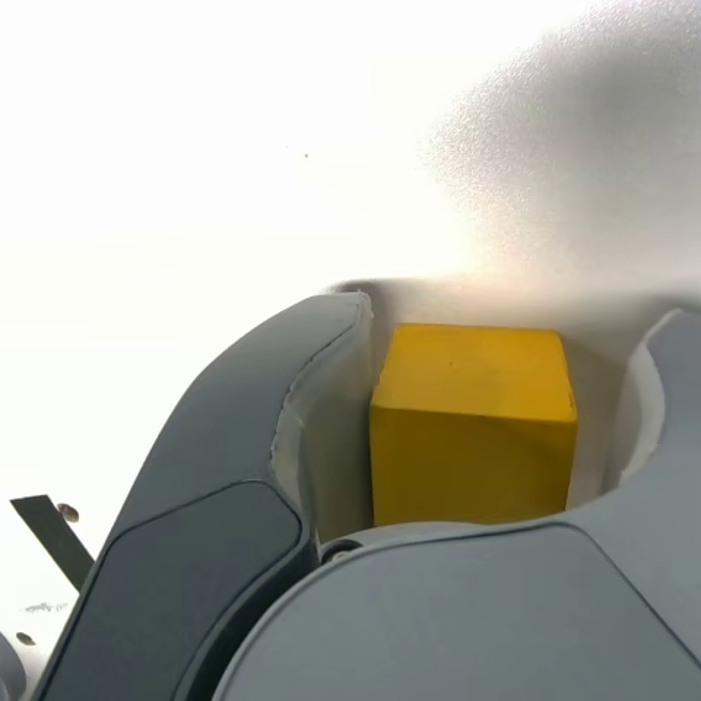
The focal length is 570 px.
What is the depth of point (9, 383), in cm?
18.9
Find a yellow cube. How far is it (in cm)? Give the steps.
Position in the image: (473, 425)
Edge pixels: (370, 424), (577, 424)
Size in the image = 577 - 370 = 207 px
Physical size ≈ 4.0 cm
Distance = focal length * physical size / size in the image = 570 * 4.0 / 207 = 11.0 cm
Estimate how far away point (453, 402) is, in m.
0.115
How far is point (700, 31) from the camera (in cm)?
10.7
